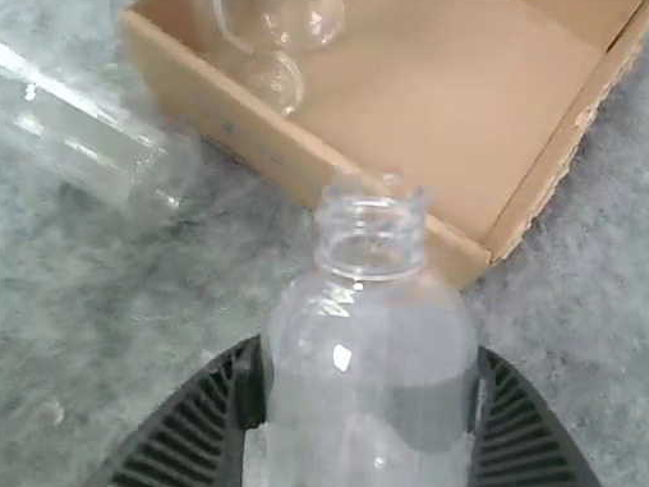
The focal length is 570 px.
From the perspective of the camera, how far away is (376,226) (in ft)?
0.391

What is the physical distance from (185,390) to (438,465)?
5.5cm

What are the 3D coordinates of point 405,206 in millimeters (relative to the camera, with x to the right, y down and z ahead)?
(17, -8, 121)

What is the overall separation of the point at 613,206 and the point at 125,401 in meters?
0.221

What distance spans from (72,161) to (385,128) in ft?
0.441

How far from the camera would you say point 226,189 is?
0.812 ft

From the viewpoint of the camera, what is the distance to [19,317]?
22.7 cm

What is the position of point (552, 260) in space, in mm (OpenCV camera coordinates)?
(99, 7, 244)

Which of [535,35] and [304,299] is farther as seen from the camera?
[535,35]

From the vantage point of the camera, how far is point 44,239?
238mm

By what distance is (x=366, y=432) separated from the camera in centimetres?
11.7

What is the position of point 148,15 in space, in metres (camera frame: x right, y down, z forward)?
(-0.063, -0.082, 0.216)

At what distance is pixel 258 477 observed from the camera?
20.7cm

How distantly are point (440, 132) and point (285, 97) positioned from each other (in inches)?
2.80

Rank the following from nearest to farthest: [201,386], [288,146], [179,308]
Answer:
[201,386] < [288,146] < [179,308]

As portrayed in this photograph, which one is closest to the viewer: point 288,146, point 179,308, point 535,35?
point 288,146

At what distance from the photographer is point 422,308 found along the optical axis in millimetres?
119

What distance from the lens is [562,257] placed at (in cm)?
24.5

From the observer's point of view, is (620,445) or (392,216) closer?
(392,216)

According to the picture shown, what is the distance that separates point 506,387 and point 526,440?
0.017 m

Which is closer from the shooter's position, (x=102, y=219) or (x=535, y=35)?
(x=102, y=219)

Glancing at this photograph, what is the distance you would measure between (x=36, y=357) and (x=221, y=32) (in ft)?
0.490

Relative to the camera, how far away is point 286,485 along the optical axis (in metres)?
0.127
